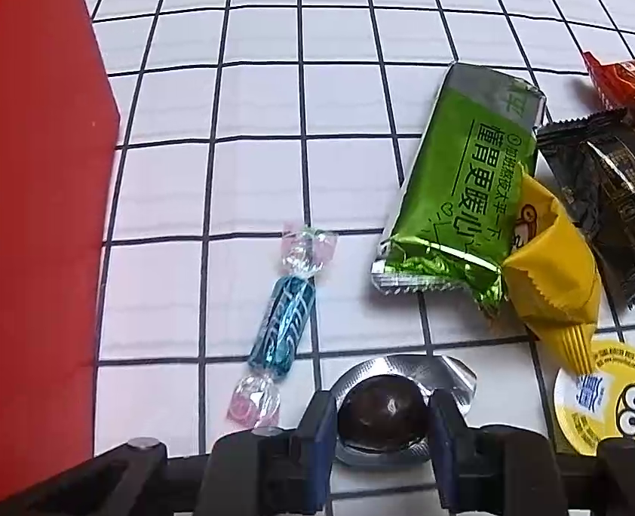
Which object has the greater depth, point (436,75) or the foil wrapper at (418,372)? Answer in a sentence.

Point (436,75) is the farther one.

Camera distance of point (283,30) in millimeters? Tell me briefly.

About 270 mm from the camera.

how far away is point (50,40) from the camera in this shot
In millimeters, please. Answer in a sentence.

I'd estimate 151 mm.

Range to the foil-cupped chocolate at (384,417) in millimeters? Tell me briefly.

Depth: 148 mm.

